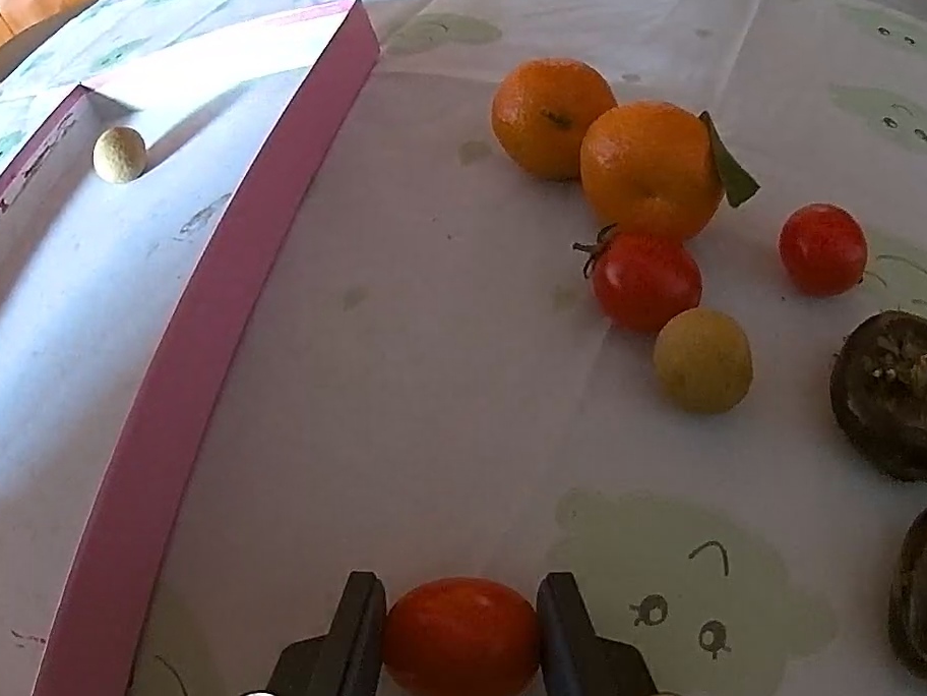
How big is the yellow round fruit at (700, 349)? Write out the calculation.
Real span ≈ 2.4 cm
Edge pixels: (692, 309), (713, 414)
Span in pixels = √((713 - 692)² + (414 - 309)²) = 107 px
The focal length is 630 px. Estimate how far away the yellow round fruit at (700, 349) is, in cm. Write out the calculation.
Distance = focal length · real span / span in pixels = 630 · 2.4 / 107 = 14.1 cm
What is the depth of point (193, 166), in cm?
23.3
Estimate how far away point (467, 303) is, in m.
0.172
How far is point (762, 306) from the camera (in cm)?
15.6
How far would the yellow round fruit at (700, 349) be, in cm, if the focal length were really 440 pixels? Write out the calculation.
Distance = focal length · real span / span in pixels = 440 · 2.4 / 107 = 9.9 cm
